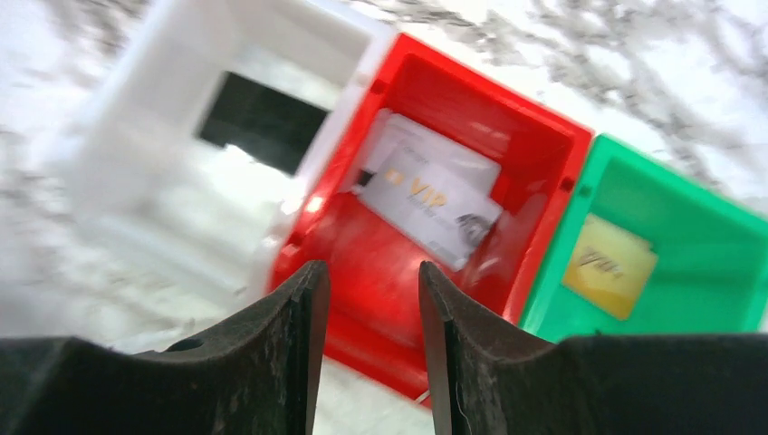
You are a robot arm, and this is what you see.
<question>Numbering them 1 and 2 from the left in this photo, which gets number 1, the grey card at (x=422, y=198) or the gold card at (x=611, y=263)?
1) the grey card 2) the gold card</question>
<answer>1</answer>
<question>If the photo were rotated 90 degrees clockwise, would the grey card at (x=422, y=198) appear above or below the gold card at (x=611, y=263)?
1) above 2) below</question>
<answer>1</answer>
